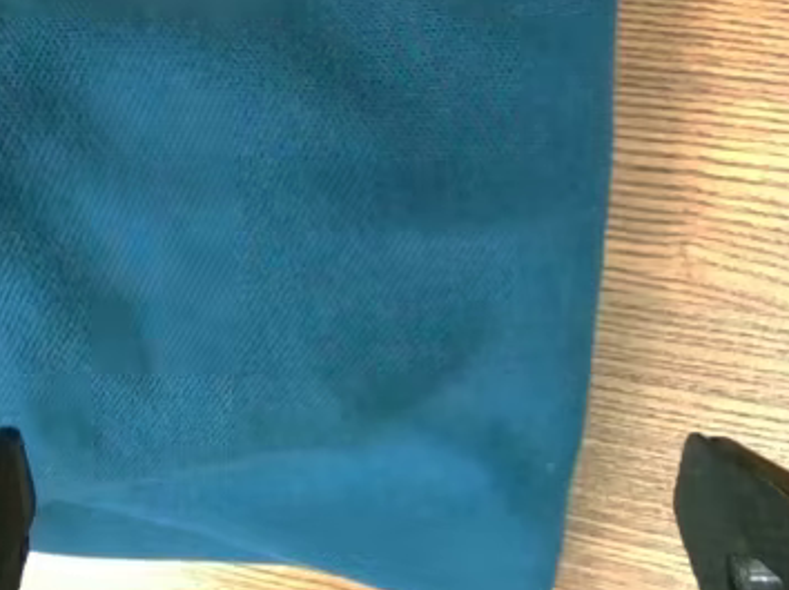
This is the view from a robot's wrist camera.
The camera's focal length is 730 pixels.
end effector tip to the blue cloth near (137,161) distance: 88 mm
